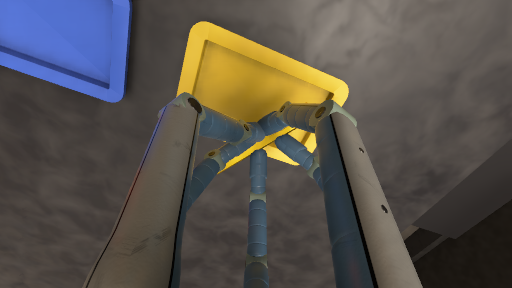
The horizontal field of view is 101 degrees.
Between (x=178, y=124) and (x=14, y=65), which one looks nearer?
(x=178, y=124)

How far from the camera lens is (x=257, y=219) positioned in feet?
0.503

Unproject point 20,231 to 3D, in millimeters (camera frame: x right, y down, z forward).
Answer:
(-373, 139, 334)

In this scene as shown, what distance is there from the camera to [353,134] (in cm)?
7.2

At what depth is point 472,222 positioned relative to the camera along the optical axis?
74.0cm

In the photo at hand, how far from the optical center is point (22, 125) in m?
0.238

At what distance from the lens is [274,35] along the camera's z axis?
0.614 feet

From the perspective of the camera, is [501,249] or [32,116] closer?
[32,116]

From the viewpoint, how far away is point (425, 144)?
0.790 feet

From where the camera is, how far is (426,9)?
0.576 feet

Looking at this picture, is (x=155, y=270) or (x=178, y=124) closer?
(x=155, y=270)

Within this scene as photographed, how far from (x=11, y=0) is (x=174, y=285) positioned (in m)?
0.273

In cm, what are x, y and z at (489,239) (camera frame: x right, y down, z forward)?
(127.6, 52.2, 115.3)

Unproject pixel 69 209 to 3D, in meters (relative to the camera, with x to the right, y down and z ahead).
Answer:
(-0.271, 0.095, 0.306)

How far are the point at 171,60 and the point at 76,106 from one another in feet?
0.396

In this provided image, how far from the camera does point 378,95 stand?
0.213 meters

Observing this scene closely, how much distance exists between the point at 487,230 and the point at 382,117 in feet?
5.171

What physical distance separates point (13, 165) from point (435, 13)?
0.486 meters

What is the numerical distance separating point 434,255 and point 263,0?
1.870 meters

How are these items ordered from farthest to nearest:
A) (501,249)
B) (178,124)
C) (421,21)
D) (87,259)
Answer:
(501,249)
(87,259)
(421,21)
(178,124)

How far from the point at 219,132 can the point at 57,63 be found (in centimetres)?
20.7

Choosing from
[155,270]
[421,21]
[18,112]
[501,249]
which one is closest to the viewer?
[155,270]

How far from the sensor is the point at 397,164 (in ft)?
0.839
